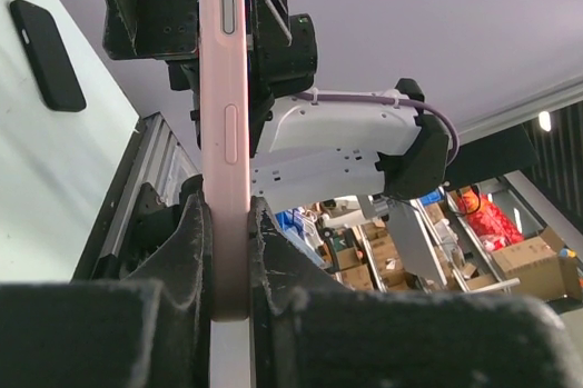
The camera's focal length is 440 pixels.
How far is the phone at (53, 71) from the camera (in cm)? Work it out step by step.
Real size: about 15.5 cm
Endpoints: (26, 1), (68, 111)
Apparent size = sqrt((68 - 26)^2 + (111 - 1)^2) = 118 px
Distance = focal length * real size / apparent size = 440 * 15.5 / 118 = 57.8 cm
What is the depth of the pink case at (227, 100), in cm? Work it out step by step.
Real size: about 1.4 cm
Endpoints: (200, 101), (247, 100)
Apparent size = sqrt((247 - 200)^2 + (101 - 100)^2) = 47 px
Distance = focal length * real size / apparent size = 440 * 1.4 / 47 = 13.1 cm
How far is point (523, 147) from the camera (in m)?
0.960
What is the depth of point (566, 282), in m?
3.925
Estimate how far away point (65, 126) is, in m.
0.558
